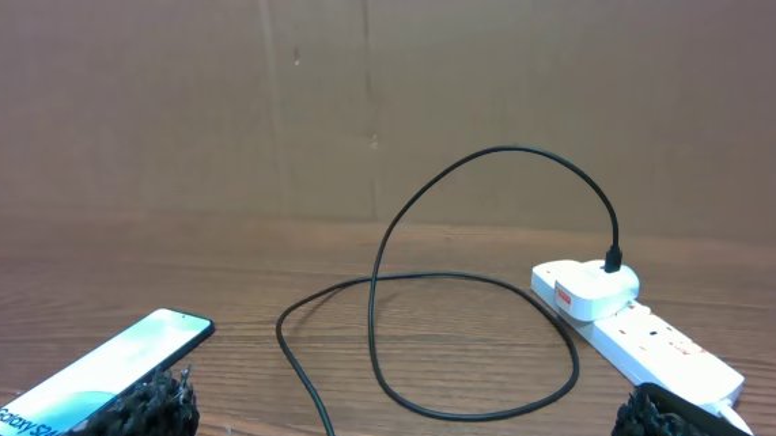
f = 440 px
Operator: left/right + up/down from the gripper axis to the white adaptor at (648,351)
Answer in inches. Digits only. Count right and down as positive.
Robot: [+7.1, +5.8]
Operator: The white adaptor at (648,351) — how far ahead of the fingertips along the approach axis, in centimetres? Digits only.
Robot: 20.6
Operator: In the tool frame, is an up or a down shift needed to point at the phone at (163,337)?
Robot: down
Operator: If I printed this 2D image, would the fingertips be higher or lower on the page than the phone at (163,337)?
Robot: lower
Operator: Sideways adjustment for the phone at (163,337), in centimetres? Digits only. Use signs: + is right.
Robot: -23.3
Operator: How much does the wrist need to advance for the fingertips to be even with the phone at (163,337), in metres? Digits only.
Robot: 0.255
